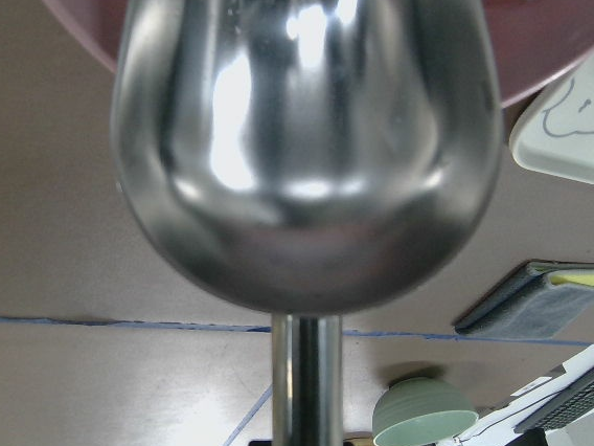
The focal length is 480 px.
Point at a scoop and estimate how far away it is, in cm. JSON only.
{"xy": [306, 116], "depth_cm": 8.0}
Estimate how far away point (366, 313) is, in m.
0.47
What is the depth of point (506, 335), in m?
0.52
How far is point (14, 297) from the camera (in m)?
0.37
